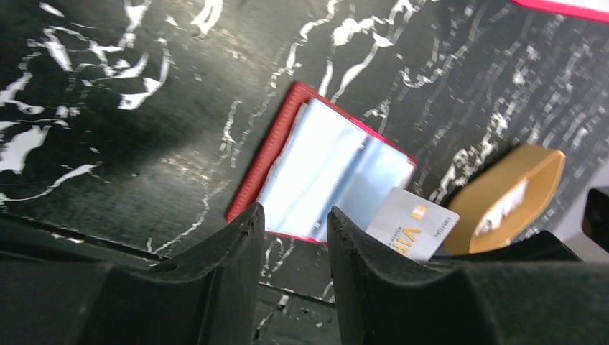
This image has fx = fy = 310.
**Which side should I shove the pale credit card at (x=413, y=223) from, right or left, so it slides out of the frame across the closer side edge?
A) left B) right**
A

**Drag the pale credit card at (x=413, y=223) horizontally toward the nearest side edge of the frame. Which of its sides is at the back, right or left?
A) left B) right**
A

